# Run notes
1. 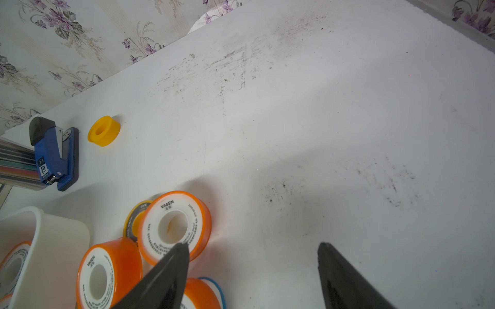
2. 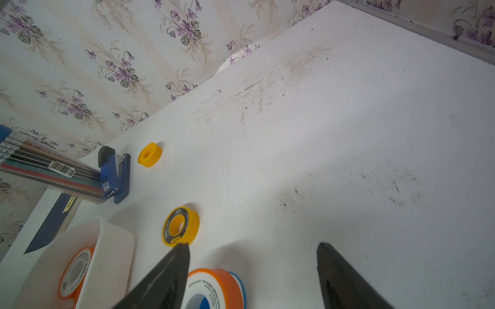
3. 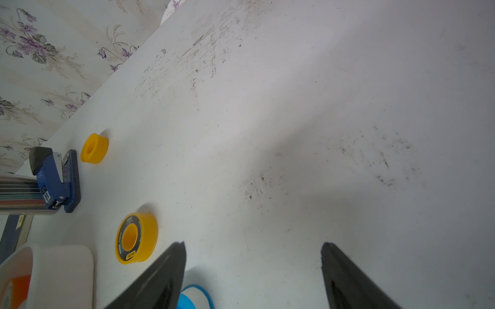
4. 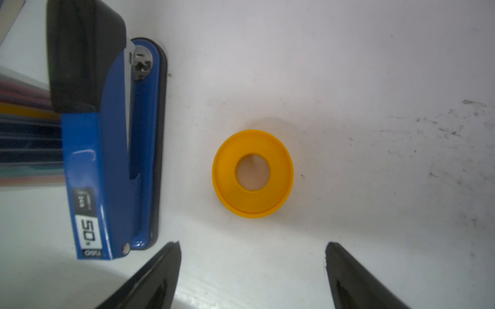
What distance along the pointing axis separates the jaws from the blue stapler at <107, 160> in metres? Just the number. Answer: 0.023
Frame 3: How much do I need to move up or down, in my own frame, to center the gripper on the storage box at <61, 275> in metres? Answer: down by 0.135
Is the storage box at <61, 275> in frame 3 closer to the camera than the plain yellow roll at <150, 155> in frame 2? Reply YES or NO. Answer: YES
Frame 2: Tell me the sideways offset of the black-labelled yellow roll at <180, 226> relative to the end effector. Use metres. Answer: left by 0.106
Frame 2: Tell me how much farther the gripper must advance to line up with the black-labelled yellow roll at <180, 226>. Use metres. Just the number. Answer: 0.128
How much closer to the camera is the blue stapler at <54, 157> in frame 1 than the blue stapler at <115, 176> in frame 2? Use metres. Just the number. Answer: 0.086
